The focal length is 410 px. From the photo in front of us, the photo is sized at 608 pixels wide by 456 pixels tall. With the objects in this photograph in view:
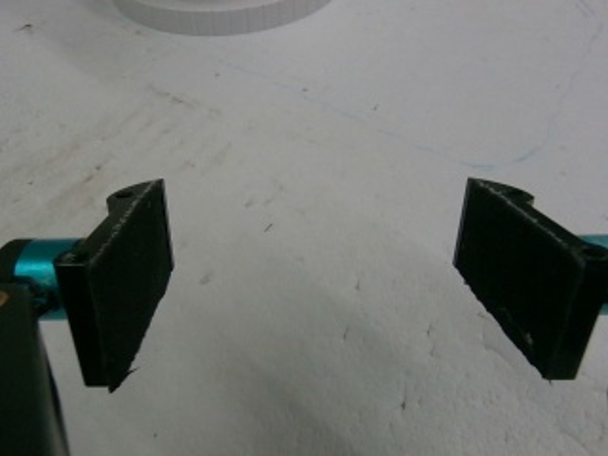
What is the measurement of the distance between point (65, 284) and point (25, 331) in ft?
0.038

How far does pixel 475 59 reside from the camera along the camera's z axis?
231 mm

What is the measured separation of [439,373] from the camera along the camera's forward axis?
5.35 inches

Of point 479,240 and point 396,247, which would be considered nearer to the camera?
point 479,240

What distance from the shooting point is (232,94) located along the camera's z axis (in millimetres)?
211

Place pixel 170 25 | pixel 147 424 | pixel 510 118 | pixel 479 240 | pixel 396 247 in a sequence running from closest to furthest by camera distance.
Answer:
pixel 479 240
pixel 147 424
pixel 396 247
pixel 510 118
pixel 170 25

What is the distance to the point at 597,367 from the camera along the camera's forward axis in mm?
138

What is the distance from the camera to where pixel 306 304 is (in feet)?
0.482

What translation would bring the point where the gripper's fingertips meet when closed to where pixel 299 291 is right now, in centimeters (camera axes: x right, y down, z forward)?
(-0.4, 1.7, 3.7)

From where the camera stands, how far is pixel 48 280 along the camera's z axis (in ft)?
0.250

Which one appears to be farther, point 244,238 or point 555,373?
point 244,238

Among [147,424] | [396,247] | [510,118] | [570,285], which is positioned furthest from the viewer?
[510,118]

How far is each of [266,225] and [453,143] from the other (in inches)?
3.77

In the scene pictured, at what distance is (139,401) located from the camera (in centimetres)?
12.7

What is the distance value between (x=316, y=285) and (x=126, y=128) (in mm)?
122

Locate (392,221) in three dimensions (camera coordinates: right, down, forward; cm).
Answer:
(3.5, -0.3, 16.8)

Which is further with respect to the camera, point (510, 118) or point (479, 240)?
point (510, 118)

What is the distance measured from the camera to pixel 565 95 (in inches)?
8.47

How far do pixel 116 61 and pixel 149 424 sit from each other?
0.639ft

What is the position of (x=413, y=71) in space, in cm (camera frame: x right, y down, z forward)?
(5.8, -8.4, 22.4)

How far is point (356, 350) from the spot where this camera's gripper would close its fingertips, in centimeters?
4.6

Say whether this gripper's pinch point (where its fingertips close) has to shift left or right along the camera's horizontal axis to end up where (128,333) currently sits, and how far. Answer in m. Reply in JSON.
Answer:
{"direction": "left", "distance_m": 0.038}

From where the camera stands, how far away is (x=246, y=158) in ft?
0.607

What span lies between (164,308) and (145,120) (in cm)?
10.3

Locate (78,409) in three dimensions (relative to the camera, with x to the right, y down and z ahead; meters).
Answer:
(-0.071, 0.057, 0.125)

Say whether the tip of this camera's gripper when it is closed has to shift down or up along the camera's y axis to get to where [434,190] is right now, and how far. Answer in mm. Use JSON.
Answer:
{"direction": "up", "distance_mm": 22}
